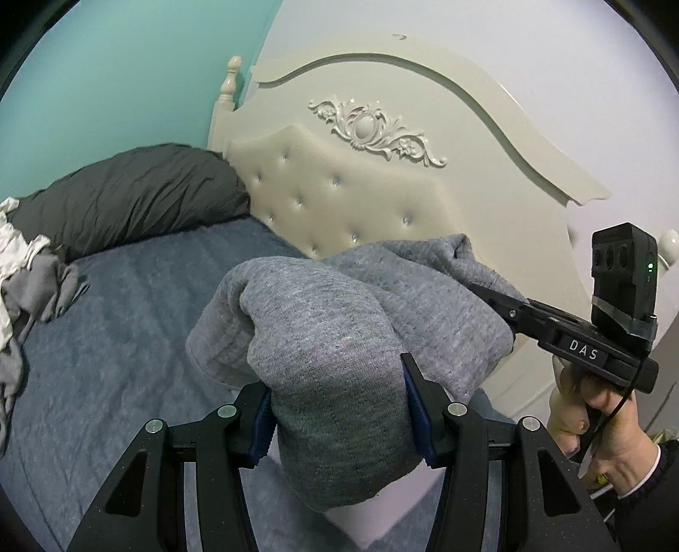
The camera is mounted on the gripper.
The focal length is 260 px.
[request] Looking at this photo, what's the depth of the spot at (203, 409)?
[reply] 0.345 meters.
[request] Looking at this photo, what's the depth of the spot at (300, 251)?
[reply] 0.709 meters.
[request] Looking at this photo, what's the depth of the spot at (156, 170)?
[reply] 0.546 meters.
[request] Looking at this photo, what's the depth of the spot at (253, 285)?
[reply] 0.097 meters.
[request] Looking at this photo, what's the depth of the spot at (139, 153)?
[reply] 0.567 meters.
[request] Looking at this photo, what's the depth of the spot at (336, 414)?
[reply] 0.077 meters.
